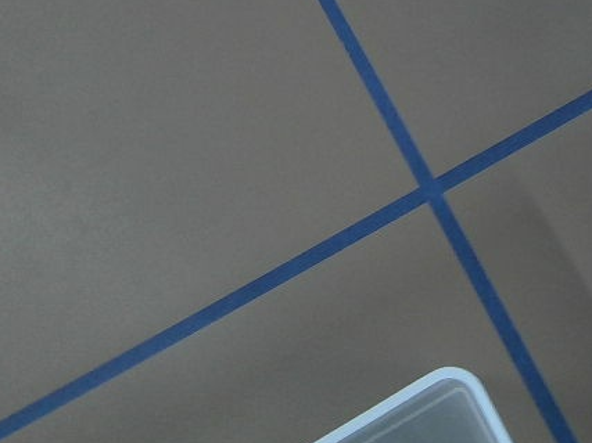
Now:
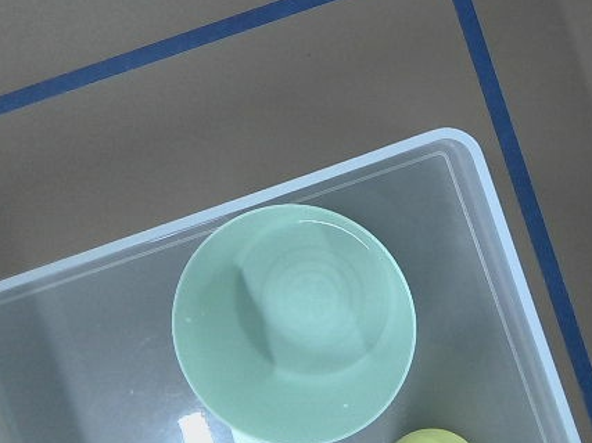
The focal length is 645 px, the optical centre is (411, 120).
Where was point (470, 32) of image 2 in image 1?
[466, 260]
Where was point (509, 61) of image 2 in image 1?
[509, 282]
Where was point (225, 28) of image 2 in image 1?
[236, 299]
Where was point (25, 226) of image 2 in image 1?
out of view
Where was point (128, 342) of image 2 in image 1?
out of view
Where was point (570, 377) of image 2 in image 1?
out of view
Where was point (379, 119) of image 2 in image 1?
[393, 364]
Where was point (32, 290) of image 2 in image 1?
out of view
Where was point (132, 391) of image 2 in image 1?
out of view
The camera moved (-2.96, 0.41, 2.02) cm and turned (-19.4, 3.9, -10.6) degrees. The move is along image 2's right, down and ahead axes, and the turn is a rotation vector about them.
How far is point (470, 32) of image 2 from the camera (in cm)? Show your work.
In image 1: (466, 260)
Lens distortion: small
With the camera's turn undone = (466, 260) rotated by (19.4, -3.9, 10.6) degrees = (415, 44)
Disparity in x = 415 − 470 = -55 px
Pixels from centre = 415 − 411 = 4 px
Depth = (focal length × move right − pixels from centre × move ahead) / disparity = (645 × (-2.96) − 4 × 2.02) / (-55) = (-1909.2 − 8.08) / (-55) = -1917.28 / (-55) = 34.9 cm
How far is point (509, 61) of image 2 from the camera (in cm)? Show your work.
In image 1: (509, 282)
Lens distortion: small
With the camera's turn undone = (509, 282) rotated by (19.4, -3.9, 10.6) degrees = (452, 72)
Disparity in x = 452 − 509 = -57 px
Pixels from centre = 452 − 411 = 41 px
Depth = (focal length × move right − pixels from centre × move ahead) / disparity = (645 × (-2.96) − 41 × 2.02) / (-57) = (-1909.2 − 82.82) / (-57) = -1992.02 / (-57) = 34.9 cm
